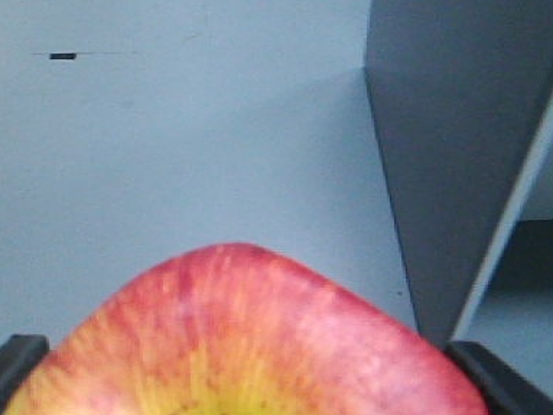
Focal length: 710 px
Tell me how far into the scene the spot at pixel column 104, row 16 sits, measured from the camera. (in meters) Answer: 1.86
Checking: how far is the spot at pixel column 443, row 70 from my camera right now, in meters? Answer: 1.06
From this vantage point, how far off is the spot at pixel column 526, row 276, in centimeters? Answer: 138
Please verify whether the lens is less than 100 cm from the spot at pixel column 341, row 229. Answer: Nope
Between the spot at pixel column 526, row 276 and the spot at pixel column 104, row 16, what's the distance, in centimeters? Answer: 122
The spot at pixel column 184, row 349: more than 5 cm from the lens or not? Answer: Yep
